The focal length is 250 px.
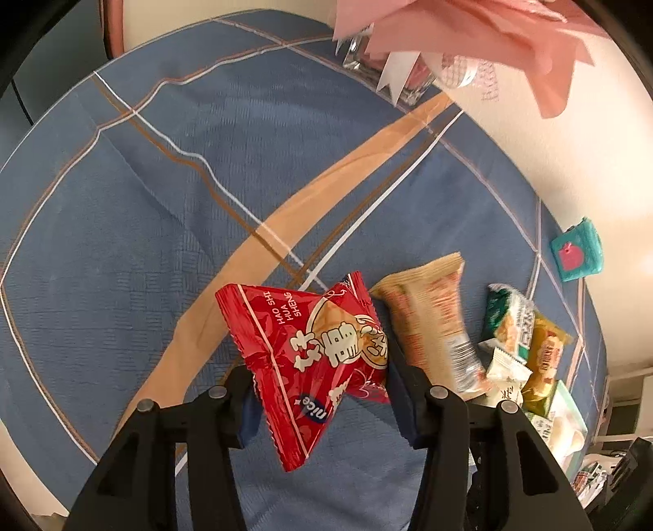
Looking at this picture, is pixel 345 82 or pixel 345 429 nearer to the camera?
pixel 345 429

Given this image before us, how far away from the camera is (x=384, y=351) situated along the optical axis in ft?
0.33

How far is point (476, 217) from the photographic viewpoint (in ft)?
0.69

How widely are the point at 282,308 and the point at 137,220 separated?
117 millimetres

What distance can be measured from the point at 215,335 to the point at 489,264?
23.1 centimetres

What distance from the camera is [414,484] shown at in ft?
0.43

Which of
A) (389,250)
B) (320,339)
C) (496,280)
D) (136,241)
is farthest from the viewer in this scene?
(496,280)

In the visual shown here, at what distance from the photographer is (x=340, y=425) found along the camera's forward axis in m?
0.13

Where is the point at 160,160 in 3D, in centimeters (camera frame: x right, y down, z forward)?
(-11.8, -8.6, 13.5)

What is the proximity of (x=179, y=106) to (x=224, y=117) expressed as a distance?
0.162ft

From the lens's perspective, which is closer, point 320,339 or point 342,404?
point 320,339

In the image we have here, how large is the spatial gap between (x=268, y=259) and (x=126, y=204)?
10.8 cm

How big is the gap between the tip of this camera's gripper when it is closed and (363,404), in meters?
0.05

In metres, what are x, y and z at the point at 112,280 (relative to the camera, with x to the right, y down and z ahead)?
(-0.128, -0.001, 0.110)

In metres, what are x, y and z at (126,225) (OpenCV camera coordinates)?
(-0.126, -0.035, 0.119)

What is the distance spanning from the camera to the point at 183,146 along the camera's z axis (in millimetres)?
143

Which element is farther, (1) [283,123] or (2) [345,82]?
(2) [345,82]

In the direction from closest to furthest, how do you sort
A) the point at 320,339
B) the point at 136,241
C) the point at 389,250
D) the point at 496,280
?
the point at 320,339
the point at 136,241
the point at 389,250
the point at 496,280

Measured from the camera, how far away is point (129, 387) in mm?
100

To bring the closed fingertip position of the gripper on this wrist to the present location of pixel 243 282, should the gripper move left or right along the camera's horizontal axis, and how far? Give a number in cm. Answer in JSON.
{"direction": "left", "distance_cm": 4.6}

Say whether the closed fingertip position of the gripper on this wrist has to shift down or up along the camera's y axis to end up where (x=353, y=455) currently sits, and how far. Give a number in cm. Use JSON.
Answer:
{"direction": "down", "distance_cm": 7.4}

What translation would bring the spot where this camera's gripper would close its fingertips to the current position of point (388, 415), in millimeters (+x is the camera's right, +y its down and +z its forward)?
(41, 52, 10)

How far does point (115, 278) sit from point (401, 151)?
24.4 centimetres

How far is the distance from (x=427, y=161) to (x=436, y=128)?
0.250ft

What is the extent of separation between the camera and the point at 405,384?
0.266 ft

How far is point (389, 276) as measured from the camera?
5.84 inches

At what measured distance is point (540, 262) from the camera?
0.24 m
